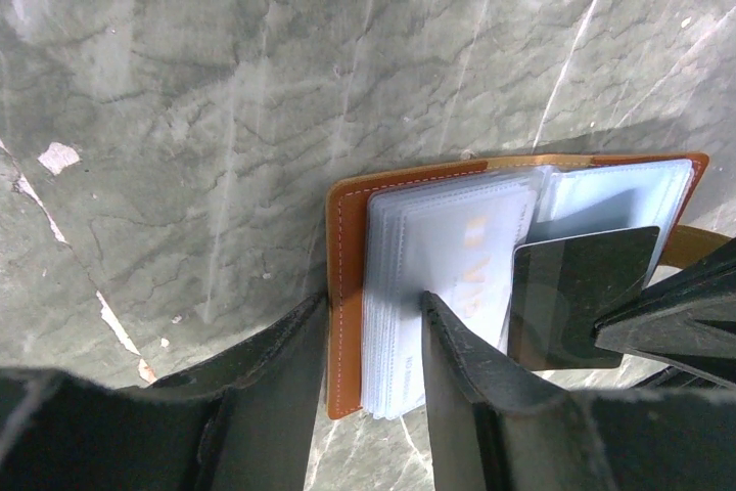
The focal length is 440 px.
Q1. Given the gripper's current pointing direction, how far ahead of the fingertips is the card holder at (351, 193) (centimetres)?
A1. 1.4

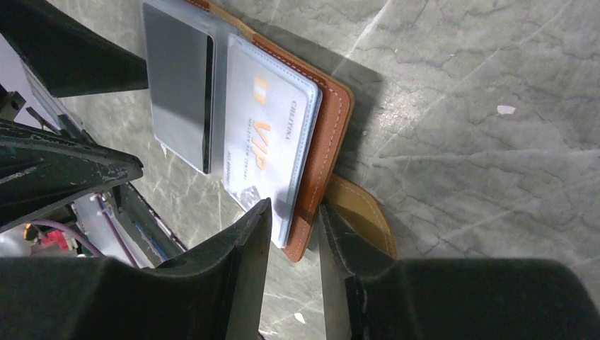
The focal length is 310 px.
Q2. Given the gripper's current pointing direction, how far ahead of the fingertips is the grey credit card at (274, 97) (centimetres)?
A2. 2.5

